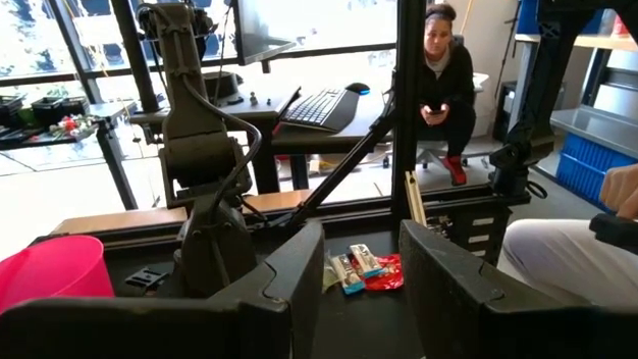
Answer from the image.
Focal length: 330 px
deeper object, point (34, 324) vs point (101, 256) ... point (101, 256)
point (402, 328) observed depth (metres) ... 0.439
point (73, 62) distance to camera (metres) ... 2.789
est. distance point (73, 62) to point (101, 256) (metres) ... 3.136
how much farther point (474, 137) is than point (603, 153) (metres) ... 1.240
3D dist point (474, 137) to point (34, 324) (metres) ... 3.578
